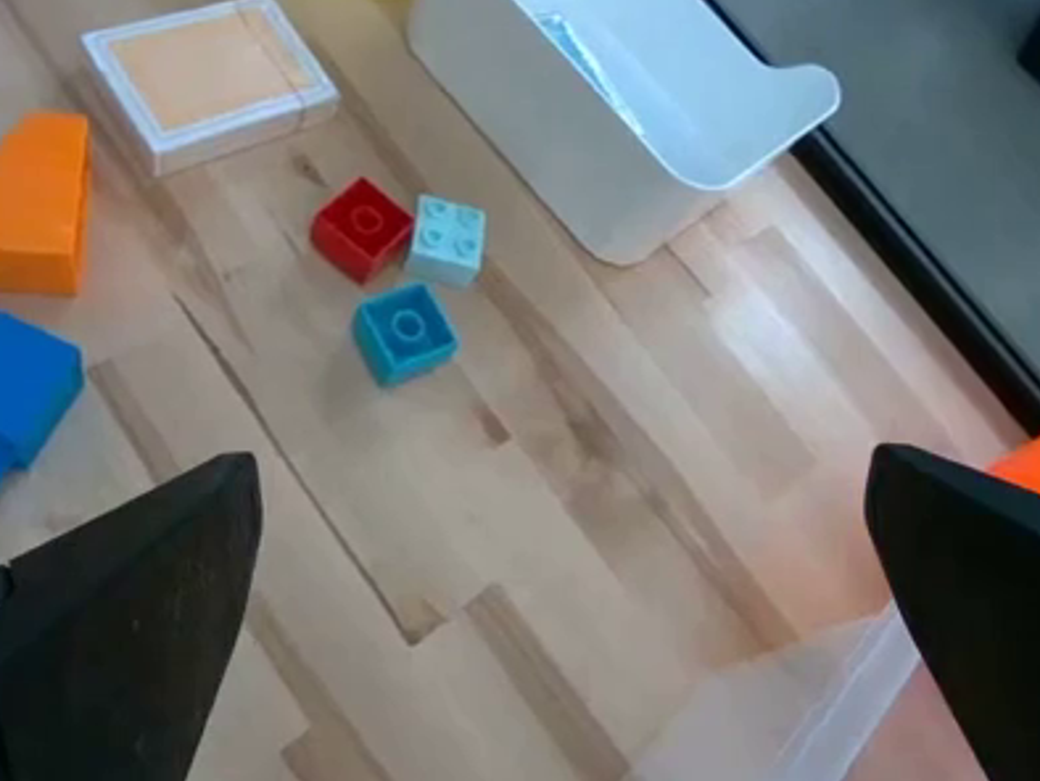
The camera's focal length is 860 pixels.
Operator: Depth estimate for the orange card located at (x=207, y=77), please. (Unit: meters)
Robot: 0.374 m.
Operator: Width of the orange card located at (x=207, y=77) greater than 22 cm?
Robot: No.
